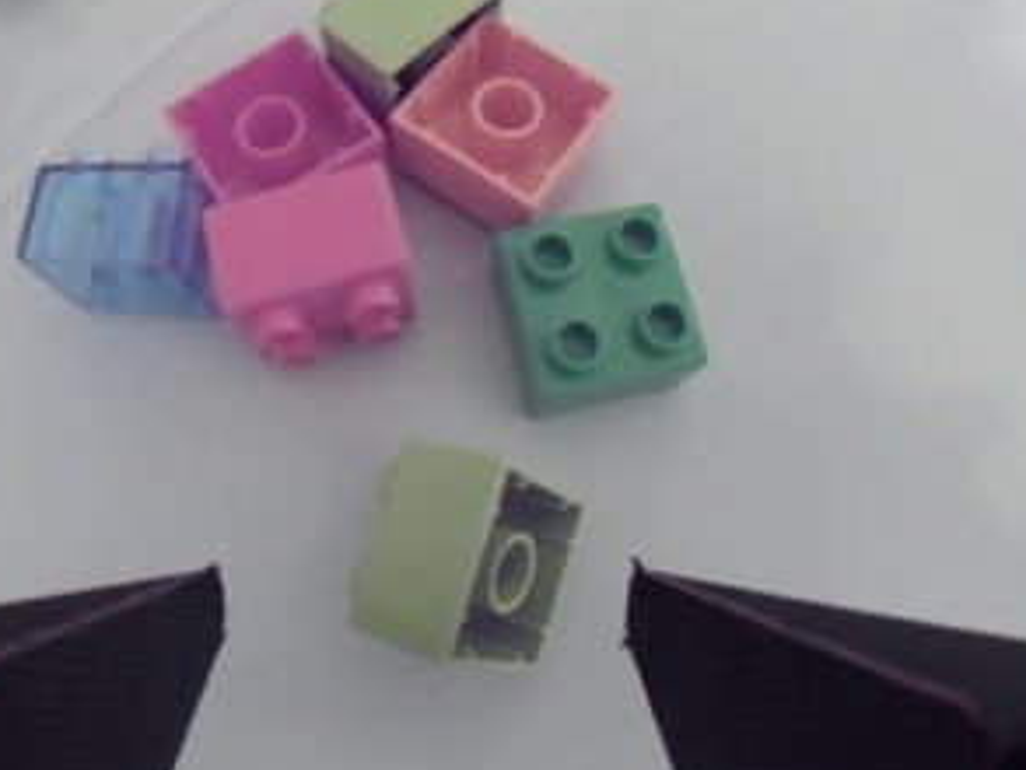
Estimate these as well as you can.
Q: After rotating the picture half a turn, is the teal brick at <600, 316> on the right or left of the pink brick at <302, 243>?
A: left
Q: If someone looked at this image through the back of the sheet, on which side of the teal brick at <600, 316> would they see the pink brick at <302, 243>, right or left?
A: right
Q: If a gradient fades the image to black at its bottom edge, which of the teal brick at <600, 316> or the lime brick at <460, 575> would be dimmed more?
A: the lime brick
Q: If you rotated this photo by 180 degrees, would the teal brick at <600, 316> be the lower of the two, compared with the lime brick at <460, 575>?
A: yes
